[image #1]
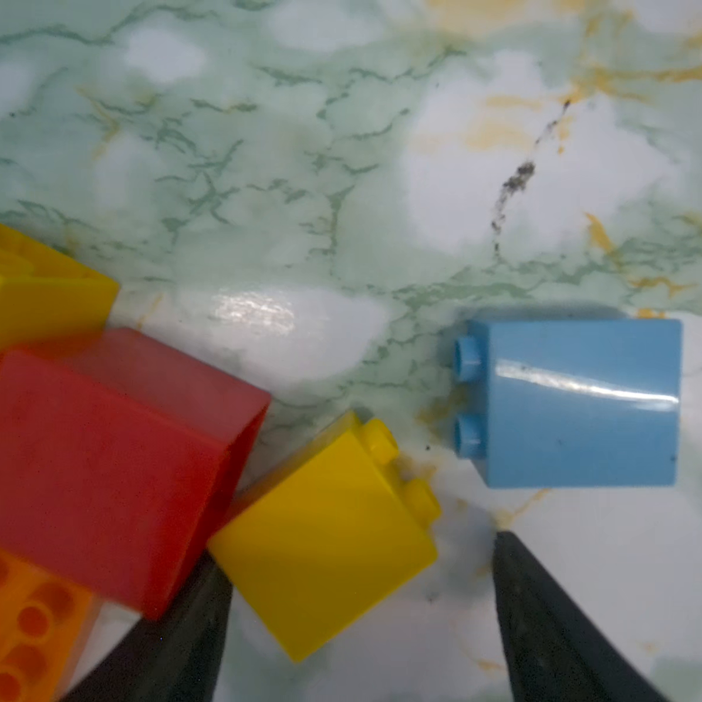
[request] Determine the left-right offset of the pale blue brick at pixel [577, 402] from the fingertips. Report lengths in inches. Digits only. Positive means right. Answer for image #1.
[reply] 1.7
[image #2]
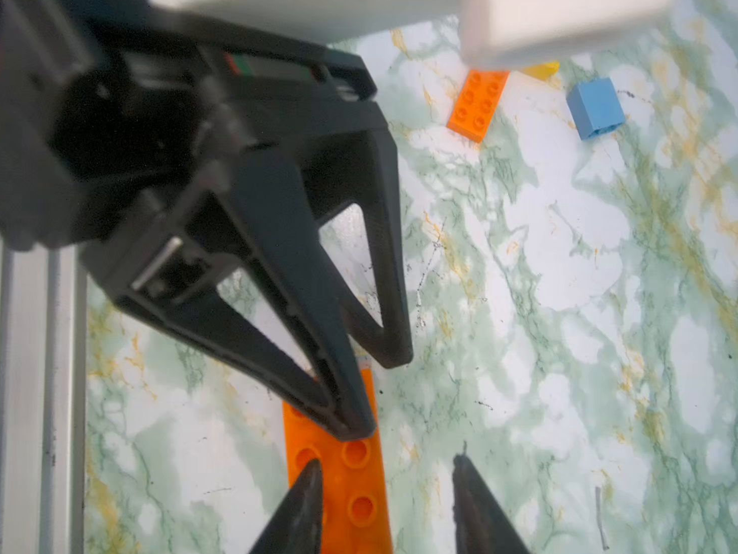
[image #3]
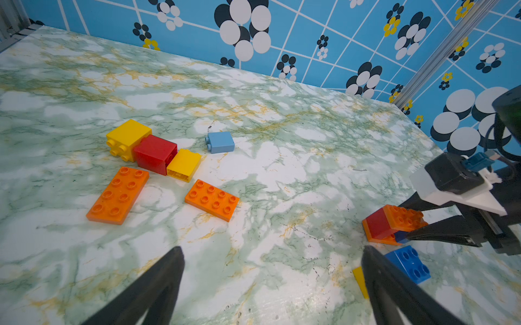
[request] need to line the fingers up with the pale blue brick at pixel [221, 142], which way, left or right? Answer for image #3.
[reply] left
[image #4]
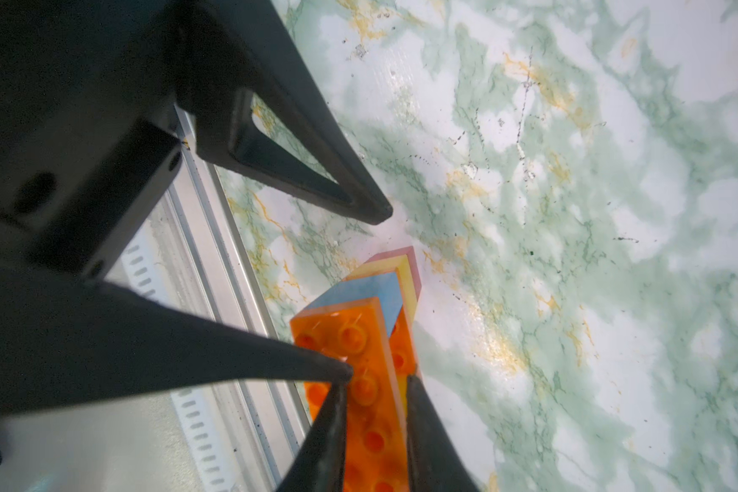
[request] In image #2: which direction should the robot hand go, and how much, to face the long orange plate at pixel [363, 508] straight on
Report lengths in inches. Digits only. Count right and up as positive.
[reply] [-0.4, -0.8]
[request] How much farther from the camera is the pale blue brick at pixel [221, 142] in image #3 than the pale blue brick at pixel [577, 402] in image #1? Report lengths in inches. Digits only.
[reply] 9.1
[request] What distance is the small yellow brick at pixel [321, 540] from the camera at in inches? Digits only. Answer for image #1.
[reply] 3.1
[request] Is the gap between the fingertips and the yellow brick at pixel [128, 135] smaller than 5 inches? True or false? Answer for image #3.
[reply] False
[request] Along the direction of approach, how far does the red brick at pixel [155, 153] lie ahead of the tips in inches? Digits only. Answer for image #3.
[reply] 5.9
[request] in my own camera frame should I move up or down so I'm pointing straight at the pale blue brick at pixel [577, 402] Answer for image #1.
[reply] up
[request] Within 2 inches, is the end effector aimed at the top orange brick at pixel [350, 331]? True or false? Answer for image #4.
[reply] True
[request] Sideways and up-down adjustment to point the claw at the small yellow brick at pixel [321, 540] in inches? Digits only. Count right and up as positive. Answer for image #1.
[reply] [-0.3, 0.7]
